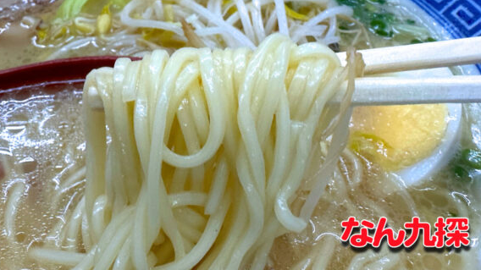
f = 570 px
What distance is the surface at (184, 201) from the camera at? 15.4 cm
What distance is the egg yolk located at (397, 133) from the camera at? 20.3 cm
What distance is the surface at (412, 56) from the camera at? 16.2 cm
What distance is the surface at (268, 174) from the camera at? 15.3 cm
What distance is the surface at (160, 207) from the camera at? 15.1 cm
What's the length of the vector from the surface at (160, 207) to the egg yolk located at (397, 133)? 9.9 cm
